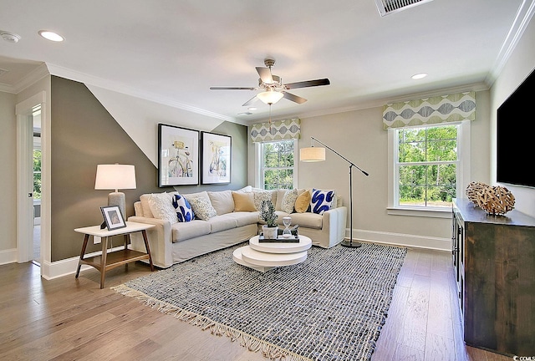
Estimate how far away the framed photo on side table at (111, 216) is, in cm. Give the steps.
Edges: (101, 226), (125, 226)
Physical span ≈ 28.7 cm
Span in pixels = 125 − 101 = 24 px
Focal length ≈ 260 px
Depth = focal length × physical span ÷ span in pixels = 260 × 28.7 ÷ 24 = 310.9 cm
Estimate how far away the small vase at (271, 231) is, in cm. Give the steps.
Edges: (262, 232), (277, 232)
Physical span ≈ 19.3 cm
Span in pixels = 277 − 262 = 15 px
Depth = focal length × physical span ÷ span in pixels = 260 × 19.3 ÷ 15 = 334.5 cm
